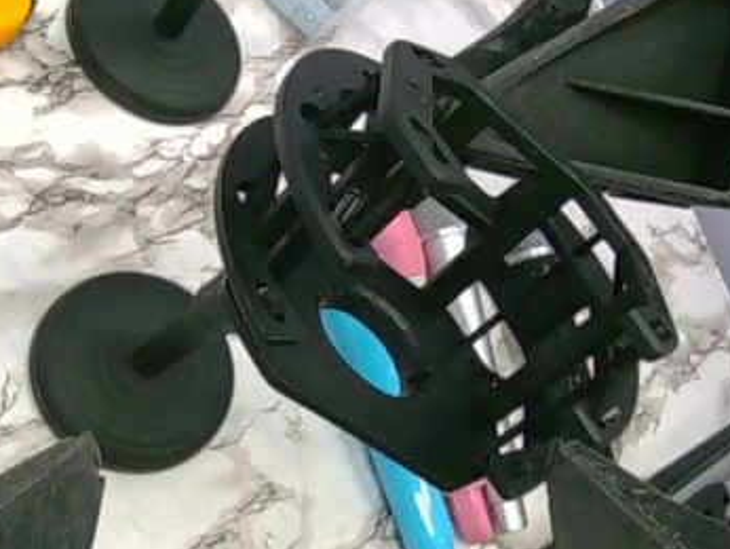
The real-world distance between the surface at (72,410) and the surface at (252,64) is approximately 10.9 inches.
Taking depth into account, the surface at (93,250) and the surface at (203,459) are 5.1 inches apart.
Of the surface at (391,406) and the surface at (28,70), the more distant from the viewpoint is the surface at (28,70).
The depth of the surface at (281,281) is 6.8 inches.
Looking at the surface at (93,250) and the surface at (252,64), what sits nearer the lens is the surface at (93,250).
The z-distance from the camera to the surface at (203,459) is 17.7 inches.
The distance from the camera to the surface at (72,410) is 15.9 inches.
